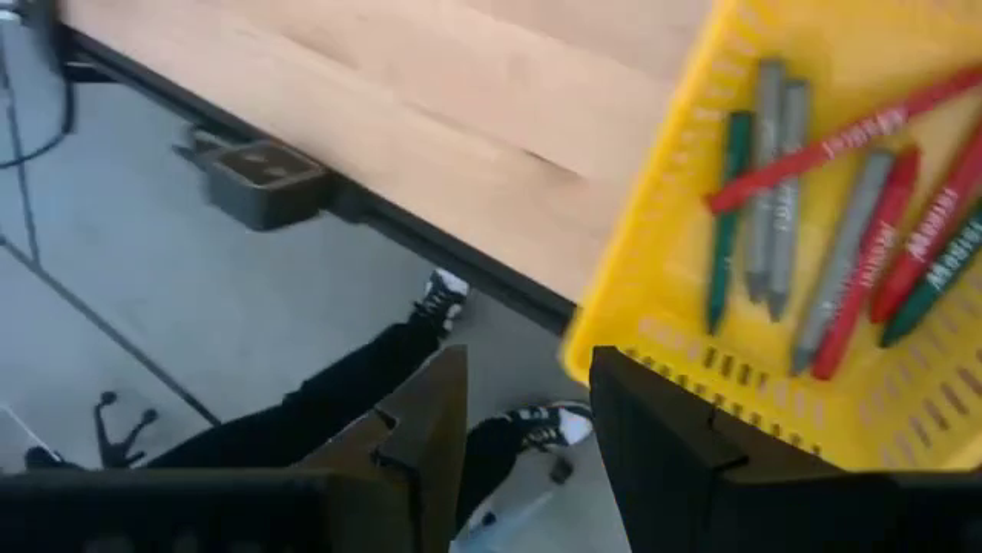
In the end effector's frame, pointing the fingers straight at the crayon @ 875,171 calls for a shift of 11.6 cm to the right and 3.3 cm up.
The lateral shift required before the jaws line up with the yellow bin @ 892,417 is 12.5 cm to the right.
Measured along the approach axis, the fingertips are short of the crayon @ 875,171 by 6.7 cm.
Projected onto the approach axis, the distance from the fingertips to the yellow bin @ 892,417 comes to 4.2 cm.
